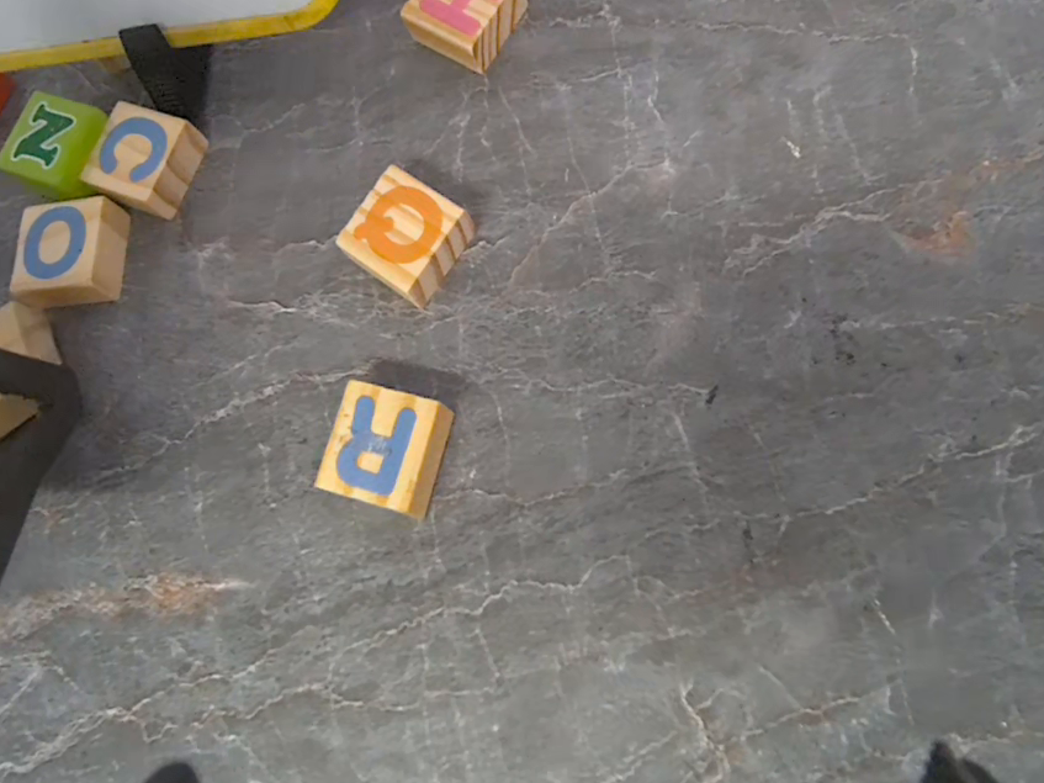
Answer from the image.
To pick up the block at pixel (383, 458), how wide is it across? roughly 3.2 cm
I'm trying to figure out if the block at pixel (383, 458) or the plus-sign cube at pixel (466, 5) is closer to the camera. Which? Pretty sure it's the block.
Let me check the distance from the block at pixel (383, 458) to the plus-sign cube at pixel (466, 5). ~13.9 cm
